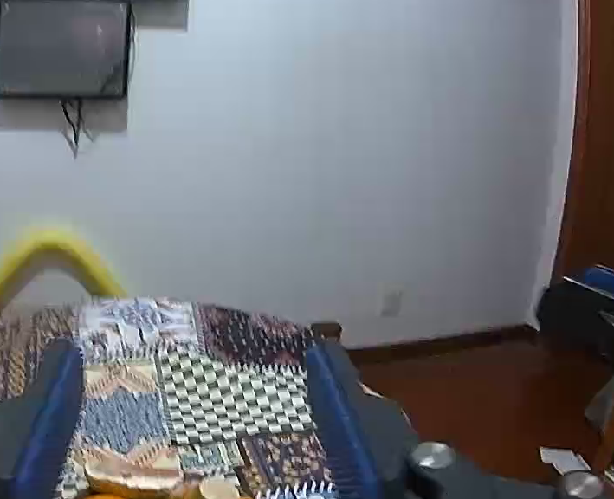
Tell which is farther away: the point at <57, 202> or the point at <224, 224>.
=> The point at <224, 224>.
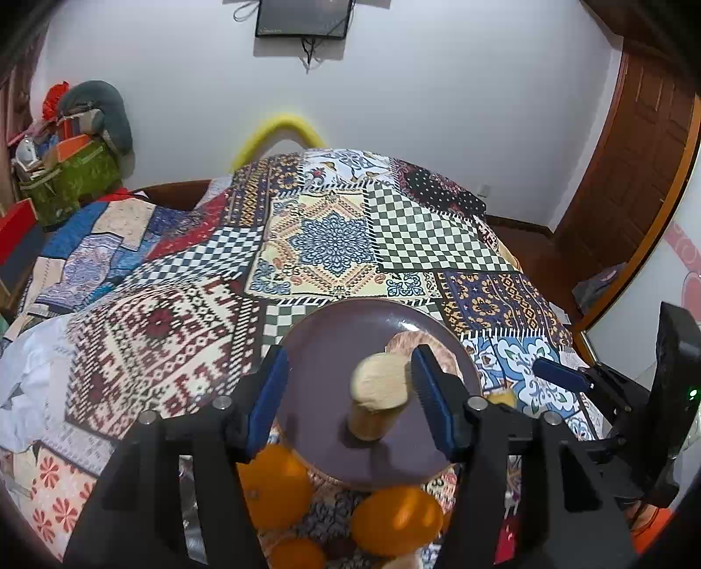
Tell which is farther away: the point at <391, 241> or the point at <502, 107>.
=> The point at <502, 107>.
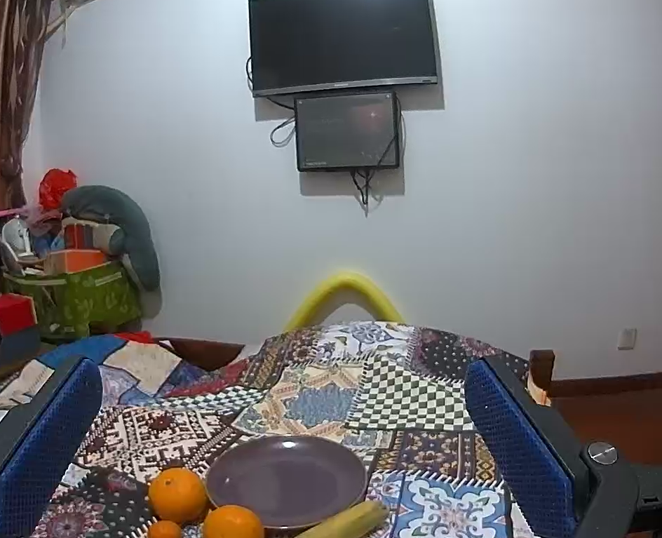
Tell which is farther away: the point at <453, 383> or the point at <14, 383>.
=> The point at <14, 383>.
